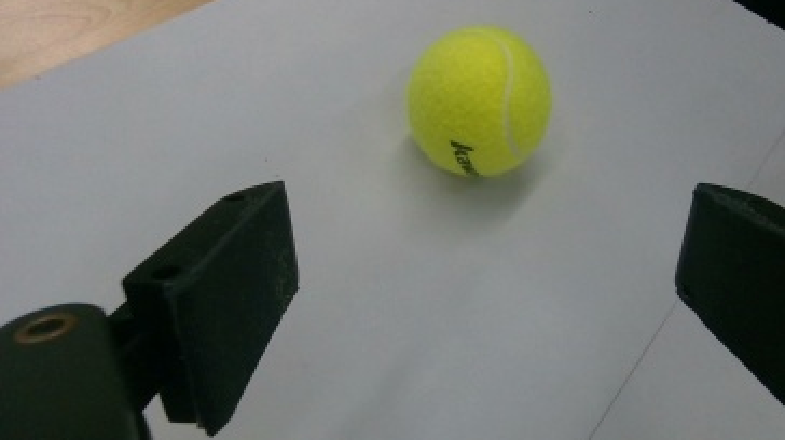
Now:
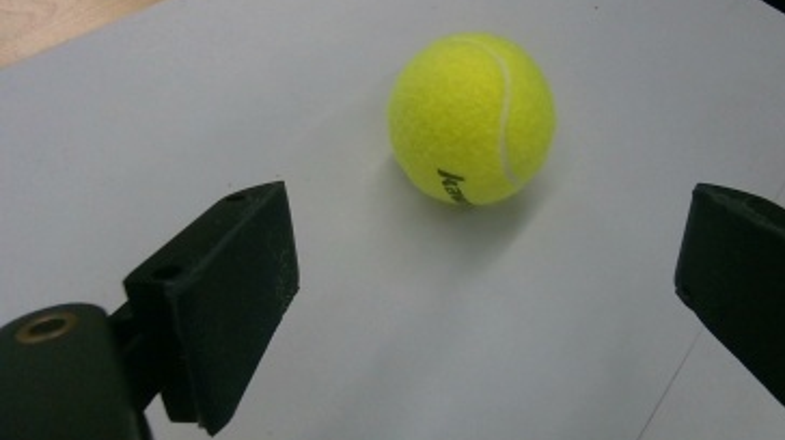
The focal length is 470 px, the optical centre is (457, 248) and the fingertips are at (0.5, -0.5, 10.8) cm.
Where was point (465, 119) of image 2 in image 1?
[473, 95]
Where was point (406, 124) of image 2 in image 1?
[423, 101]
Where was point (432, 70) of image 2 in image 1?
[445, 55]
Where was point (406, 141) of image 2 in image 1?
[423, 116]
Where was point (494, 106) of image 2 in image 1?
[499, 85]
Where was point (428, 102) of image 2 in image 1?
[442, 82]
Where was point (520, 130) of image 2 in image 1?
[521, 106]
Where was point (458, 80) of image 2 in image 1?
[468, 63]
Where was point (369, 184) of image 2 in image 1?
[388, 161]
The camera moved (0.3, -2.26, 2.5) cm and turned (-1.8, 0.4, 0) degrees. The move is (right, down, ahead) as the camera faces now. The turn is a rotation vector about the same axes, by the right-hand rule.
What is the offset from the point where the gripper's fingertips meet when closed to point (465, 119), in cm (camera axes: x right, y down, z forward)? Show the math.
Match in image 1: (473, 95)
Lens distortion: small
Without the rotation = (473, 95) rotated by (1.8, -0.4, 0) degrees = (470, 79)
Disparity in y = 79 - 119 = -40 px
Pixels from centre = 79 - 248 = -169 px
Depth = (focal length × move down - pixels from centre × move ahead) / disparity = (470 × (-2.26) - (-169) × 2.5) / (-40) = (-1062.2 - (-422.5)) / (-40) = -639.7 / (-40) = 16.0 cm
Right of the camera = (x - centre x) × depth / focal length = (465 - 457) × 16.0 / 470 = 0.3 cm
Down from the camera = (y - centre y) × depth / focal length = (119 - 248) × 16.0 / 470 = -4.4 cm
Offset = (right, down, depth) - fingertips = (0.3, -4.4, 16.0) - (0.5, -0.5, 10.8) = (-0.2, -3.9, 5.2) cm
Between the fingers? no
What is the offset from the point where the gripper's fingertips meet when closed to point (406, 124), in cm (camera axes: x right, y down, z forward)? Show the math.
Match in image 1: (423, 101)
Lens distortion: small
Without the rotation = (423, 101) rotated by (1.8, -0.4, 0) degrees = (419, 85)
Disparity in y = 85 - 124 = -39 px
Pixels from centre = 85 - 248 = -163 px
Depth = (focal length × move down - pixels from centre × move ahead) / disparity = (470 × (-2.26) - (-163) × 2.5) / (-39) = (-1062.2 - (-407.5)) / (-39) = -654.7 / (-39) = 16.8 cm
Right of the camera = (x - centre x) × depth / focal length = (406 - 457) × 16.8 / 470 = -1.8 cm
Down from the camera = (y - centre y) × depth / focal length = (124 - 248) × 16.8 / 470 = -4.4 cm
Offset = (right, down, depth) - fingertips = (-1.8, -4.4, 16.8) - (0.5, -0.5, 10.8) = (-2.3, -3.9, 6.0) cm
Between the fingers? no
